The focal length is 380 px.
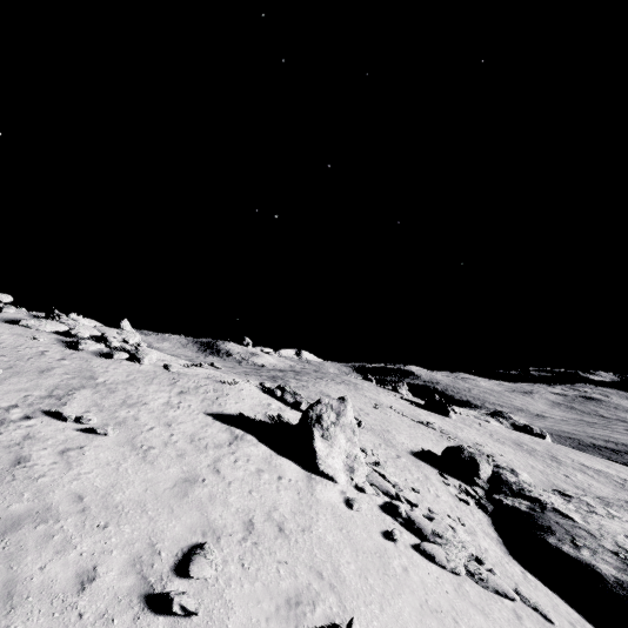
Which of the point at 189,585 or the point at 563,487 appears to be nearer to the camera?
the point at 189,585

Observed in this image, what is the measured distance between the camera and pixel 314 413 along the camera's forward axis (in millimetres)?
16292

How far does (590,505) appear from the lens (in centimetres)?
2670

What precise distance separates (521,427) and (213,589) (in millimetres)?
82098

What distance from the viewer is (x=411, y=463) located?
2289 centimetres

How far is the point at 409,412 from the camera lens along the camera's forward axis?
1873 inches

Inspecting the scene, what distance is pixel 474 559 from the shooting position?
1363 centimetres

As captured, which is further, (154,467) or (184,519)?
(154,467)

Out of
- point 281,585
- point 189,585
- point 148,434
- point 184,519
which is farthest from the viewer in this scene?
point 148,434

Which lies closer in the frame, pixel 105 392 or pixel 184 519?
pixel 184 519

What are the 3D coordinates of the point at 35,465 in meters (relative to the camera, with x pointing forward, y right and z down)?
(9.03, -6.98, 3.83)

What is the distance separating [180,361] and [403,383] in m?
56.8

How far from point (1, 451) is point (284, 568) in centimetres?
767

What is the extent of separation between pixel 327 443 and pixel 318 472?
1.53 metres

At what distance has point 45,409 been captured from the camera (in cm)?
1173

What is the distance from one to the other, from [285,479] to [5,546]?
8184 millimetres

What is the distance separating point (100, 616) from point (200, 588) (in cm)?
185

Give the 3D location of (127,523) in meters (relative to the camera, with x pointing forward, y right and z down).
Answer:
(8.18, -4.21, 4.77)

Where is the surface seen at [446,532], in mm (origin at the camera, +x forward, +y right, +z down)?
(14006, 4891, 8188)

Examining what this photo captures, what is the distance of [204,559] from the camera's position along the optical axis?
7.81 meters

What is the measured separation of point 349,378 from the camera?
74.6 meters

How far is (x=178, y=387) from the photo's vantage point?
17.6 m

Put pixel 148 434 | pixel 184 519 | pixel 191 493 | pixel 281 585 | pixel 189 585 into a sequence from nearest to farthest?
pixel 189 585, pixel 281 585, pixel 184 519, pixel 191 493, pixel 148 434
